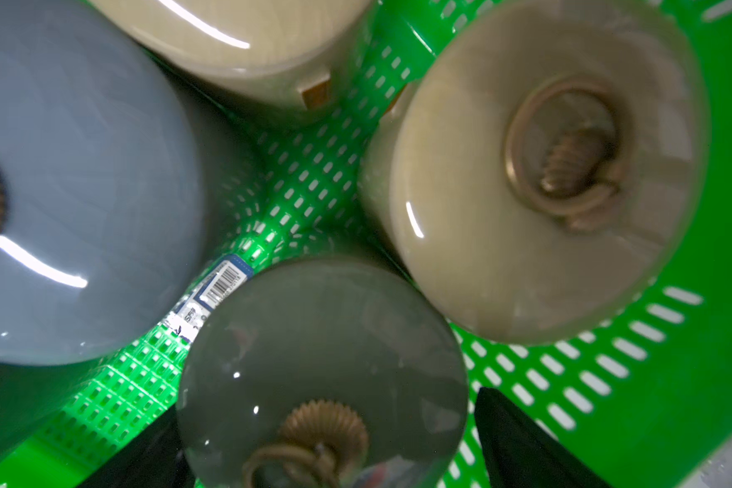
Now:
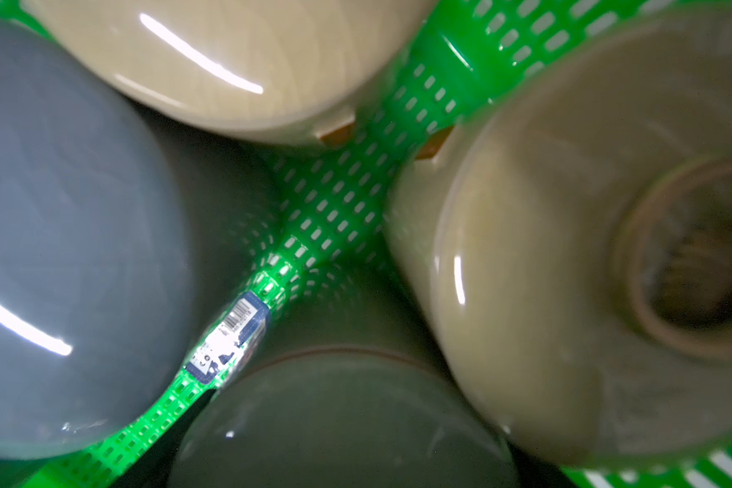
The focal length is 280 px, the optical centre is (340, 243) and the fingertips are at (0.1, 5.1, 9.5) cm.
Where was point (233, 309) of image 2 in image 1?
[223, 273]
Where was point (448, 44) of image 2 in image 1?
[413, 31]
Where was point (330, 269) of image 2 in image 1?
[312, 233]
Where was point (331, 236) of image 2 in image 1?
[313, 204]
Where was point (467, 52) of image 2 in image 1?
[428, 39]
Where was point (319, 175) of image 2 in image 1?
[300, 147]
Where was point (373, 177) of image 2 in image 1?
[349, 149]
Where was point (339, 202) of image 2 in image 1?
[319, 172]
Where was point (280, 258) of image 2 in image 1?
[266, 226]
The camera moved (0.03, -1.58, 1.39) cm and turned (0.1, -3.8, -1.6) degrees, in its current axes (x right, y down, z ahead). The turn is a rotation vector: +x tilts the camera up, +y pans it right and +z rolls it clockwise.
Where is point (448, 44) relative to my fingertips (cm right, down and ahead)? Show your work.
In image 1: (413, 31)
Lens distortion: small, but non-square pixels can throw off triangulation
Depth ≈ 11.3 cm
Right of the camera ≈ 4.4 cm
Down from the camera ≈ -7.5 cm
From the fingertips = (right, down, depth) − fingertips = (4.4, -7.5, 11.3) − (0.1, 5.1, 9.5) = (4.3, -12.6, 1.8) cm
Between the fingers? no
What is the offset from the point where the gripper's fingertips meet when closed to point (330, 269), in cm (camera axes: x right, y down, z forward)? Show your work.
In image 1: (312, 233)
Lens distortion: small, but non-square pixels can throw off triangulation
Depth ≈ 12.2 cm
Right of the camera = (x − centre x) × depth ÷ focal length = (330 − 340) × 12.2 ÷ 280 = -0.4 cm
Down from the camera = (y − centre y) × depth ÷ focal length = (269 − 243) × 12.2 ÷ 280 = 1.1 cm
From the fingertips = (right, down, depth) − fingertips = (-0.4, 1.1, 12.2) − (0.1, 5.1, 9.5) = (-0.5, -4.0, 2.7) cm
Between the fingers? no
